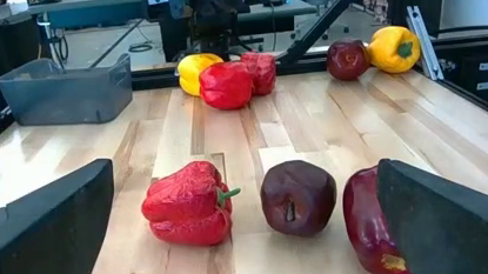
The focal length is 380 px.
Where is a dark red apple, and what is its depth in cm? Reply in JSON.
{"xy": [299, 188], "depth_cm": 30.7}
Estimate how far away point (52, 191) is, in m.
0.083
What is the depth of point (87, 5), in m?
1.019
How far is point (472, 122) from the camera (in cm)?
48.9
